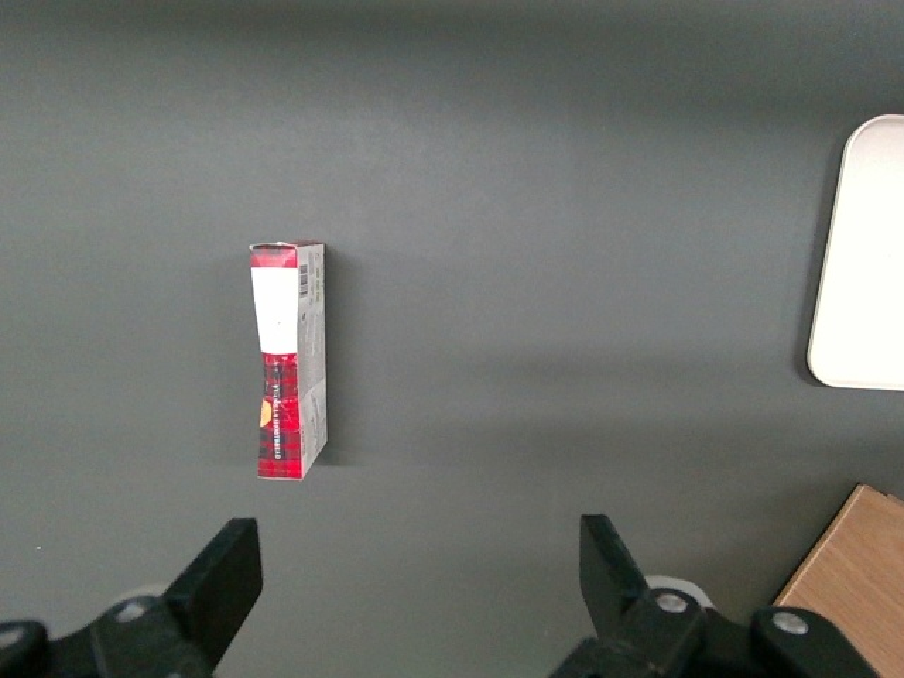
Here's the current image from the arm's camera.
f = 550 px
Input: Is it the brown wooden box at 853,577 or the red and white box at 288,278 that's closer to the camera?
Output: The red and white box, I think.
